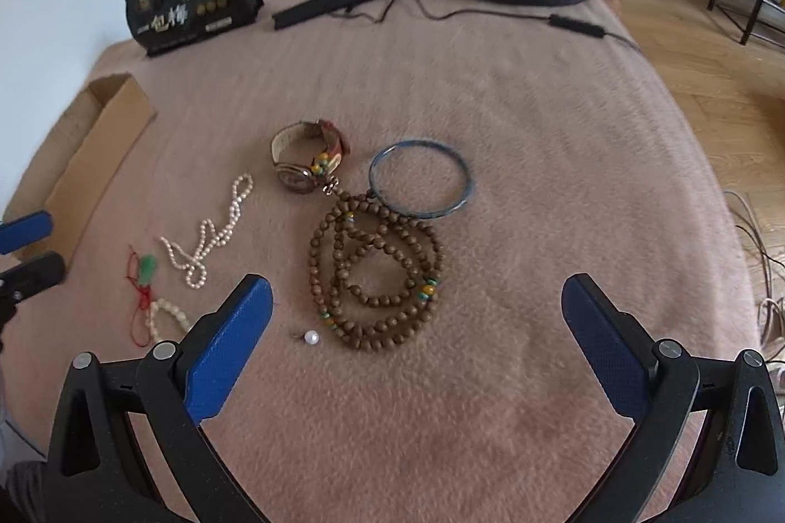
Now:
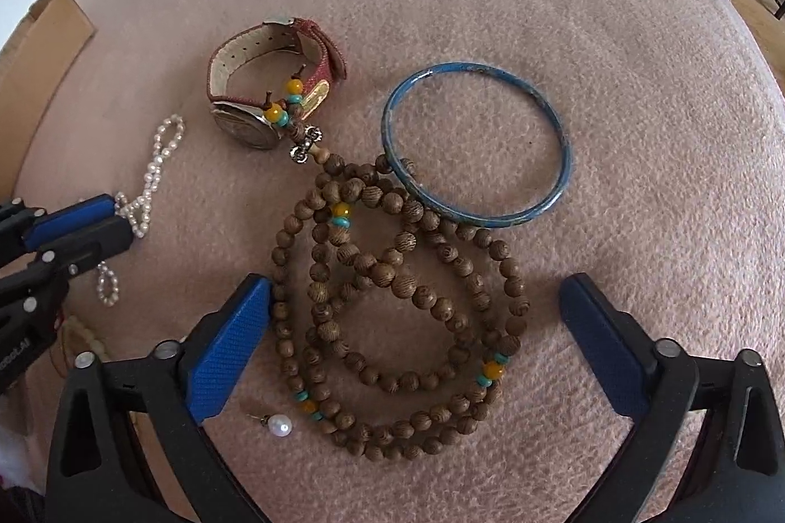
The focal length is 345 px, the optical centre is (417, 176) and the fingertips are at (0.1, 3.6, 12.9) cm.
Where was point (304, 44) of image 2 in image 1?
[325, 134]
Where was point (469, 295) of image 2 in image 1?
[414, 253]
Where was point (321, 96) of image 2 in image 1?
[337, 162]
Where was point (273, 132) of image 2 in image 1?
[312, 181]
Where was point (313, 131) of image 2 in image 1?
[334, 179]
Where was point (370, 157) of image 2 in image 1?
[364, 191]
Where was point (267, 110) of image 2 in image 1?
[312, 167]
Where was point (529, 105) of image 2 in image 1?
[450, 159]
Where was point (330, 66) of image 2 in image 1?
[341, 146]
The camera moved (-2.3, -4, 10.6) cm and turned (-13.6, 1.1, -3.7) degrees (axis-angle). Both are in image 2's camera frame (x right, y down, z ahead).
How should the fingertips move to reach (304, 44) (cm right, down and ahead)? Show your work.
Same point in image 1: (325, 134)
Lens distortion: too large to triangulate
Estimated depth ≈ 13.7 cm
Right of the camera ≈ -4.9 cm
Down from the camera ≈ -5.7 cm
From the fingertips = (right, down, depth) − fingertips = (-4.9, -5.7, 13.7) − (0.1, 3.6, 12.9) = (-5.0, -9.3, 0.8) cm
Between the fingers? no
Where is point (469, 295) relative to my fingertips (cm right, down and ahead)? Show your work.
Same point in image 1: (414, 253)
Lens distortion: small
With the camera's turn undone = (414, 253) rotated by (13.6, -1.1, 3.7) degrees = (405, 169)
Parallax in y = 169 − 295 = -126 px
Pixels from centre = 169 − 176 = -7 px
Depth = (focal length × move down − pixels from centre × move ahead) / parallax = (345 × (-4) − (-7) × 10.6) / (-126) = (-1380 − (-74.2)) / (-126) = -1305.8 / (-126) = 10.4 cm
Right of the camera ≈ 1.6 cm
Down from the camera ≈ 3.8 cm
From the fingertips = (right, down, depth) − fingertips = (1.6, 3.8, 10.4) − (0.1, 3.6, 12.9) = (1.5, 0.2, -2.5) cm
Between the fingers? yes
